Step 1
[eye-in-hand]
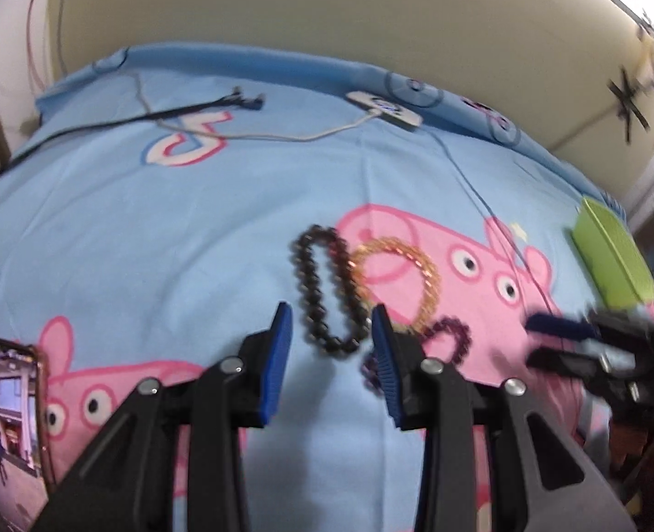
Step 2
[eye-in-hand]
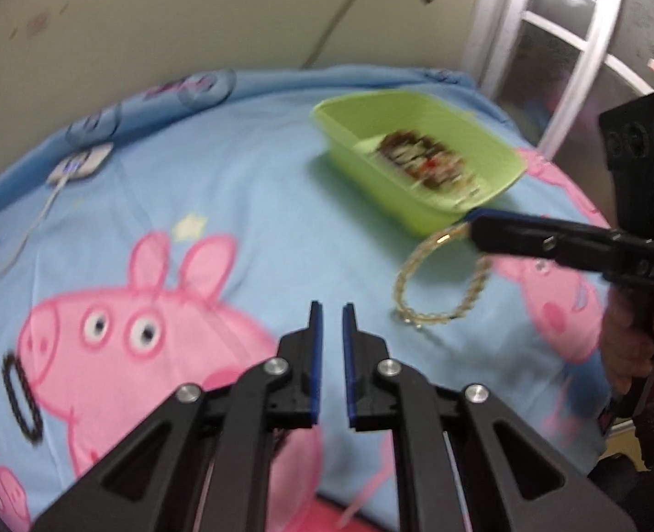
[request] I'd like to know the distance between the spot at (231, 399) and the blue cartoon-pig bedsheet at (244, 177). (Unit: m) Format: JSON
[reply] {"estimate_m": 0.215}
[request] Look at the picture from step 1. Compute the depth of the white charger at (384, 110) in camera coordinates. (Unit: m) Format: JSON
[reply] {"estimate_m": 0.296}
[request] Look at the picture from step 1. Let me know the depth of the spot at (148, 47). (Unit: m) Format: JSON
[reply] {"estimate_m": 0.243}
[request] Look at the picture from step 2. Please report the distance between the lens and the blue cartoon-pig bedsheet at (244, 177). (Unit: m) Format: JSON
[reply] {"estimate_m": 0.240}
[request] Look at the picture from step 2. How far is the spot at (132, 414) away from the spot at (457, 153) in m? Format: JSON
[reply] {"estimate_m": 0.382}
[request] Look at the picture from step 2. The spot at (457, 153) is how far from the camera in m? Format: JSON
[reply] {"estimate_m": 0.283}
